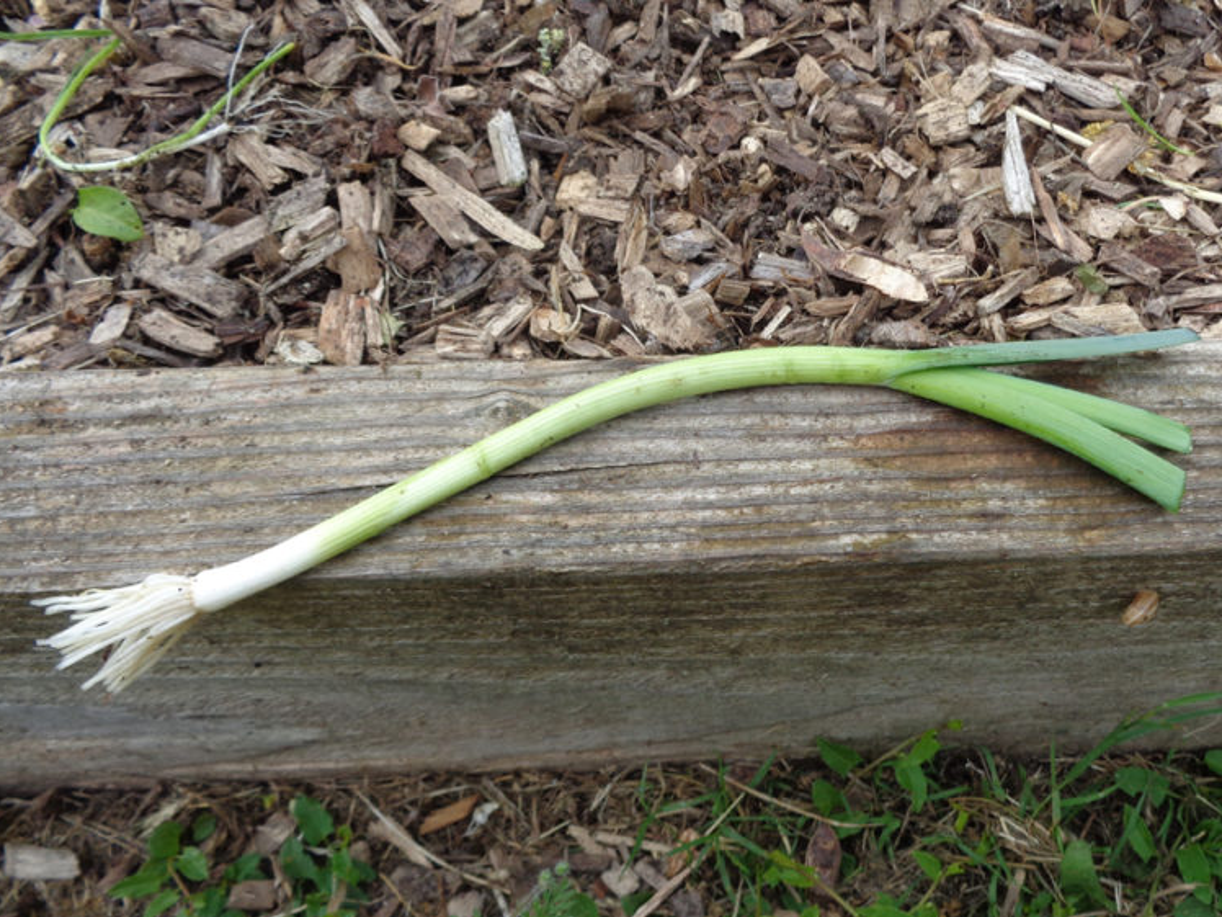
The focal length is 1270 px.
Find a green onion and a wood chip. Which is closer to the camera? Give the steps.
Green onion: pixel (670, 381), depth ~ 36.5 cm
Wood chip: pixel (471, 203), depth ~ 44.5 cm
Depths: 36.5 < 44.5
Closer: green onion
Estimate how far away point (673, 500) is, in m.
0.358
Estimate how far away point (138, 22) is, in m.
0.469
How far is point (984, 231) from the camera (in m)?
0.435
